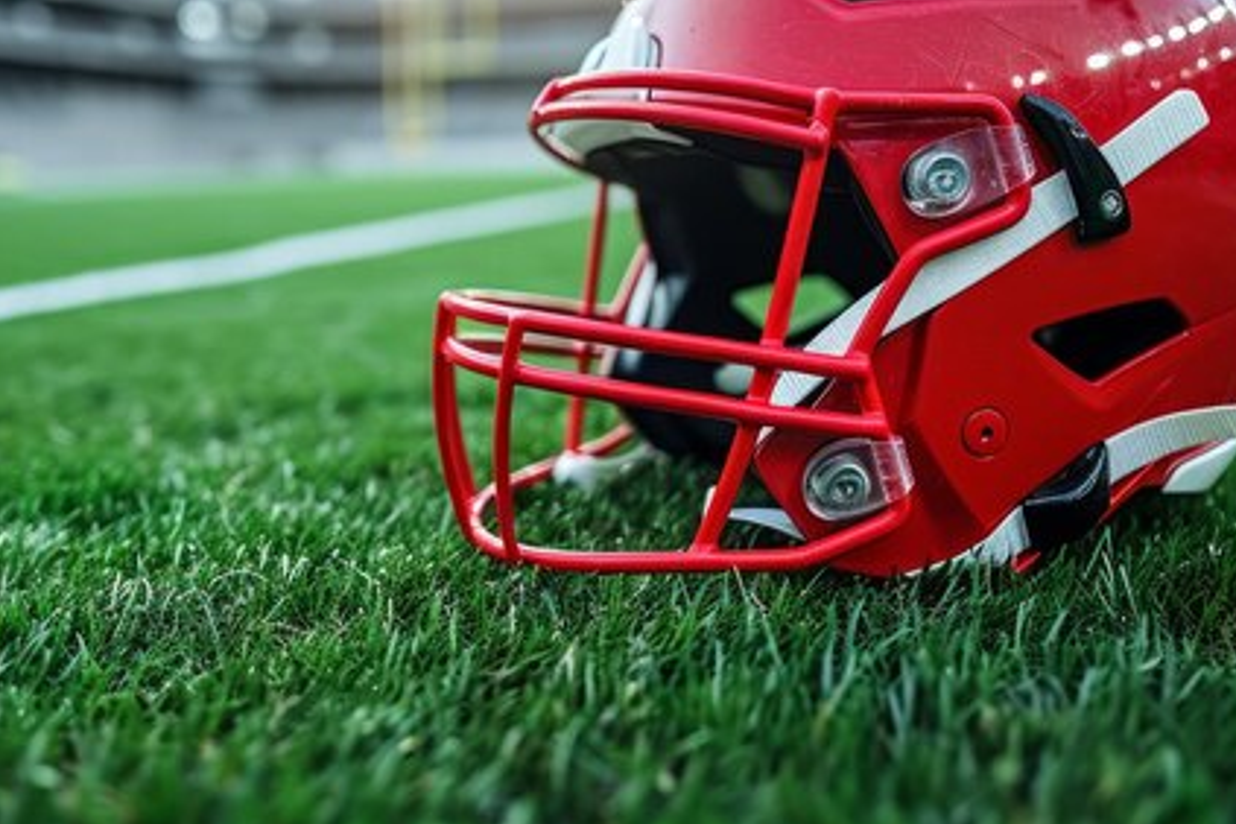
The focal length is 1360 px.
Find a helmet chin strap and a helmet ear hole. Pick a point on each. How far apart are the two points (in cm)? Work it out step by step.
Helmet chin strap: at (1141, 457), depth ~ 49.8 cm
Helmet ear hole: at (1111, 337), depth ~ 53.3 cm
Gap in the image plane ~ 4.3 cm
Depth gap = 53.3 - 49.8 = 3.5 cm
Total distance = sqrt(gap in the image plane**2 + depth gap**2) = sqrt(4.3**2 + 3.5**2) = 5.5 cm
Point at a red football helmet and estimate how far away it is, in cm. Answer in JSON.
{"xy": [927, 223], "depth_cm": 45.9}
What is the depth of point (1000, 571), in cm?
48.0
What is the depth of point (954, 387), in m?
0.465
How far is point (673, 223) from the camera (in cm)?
64.7
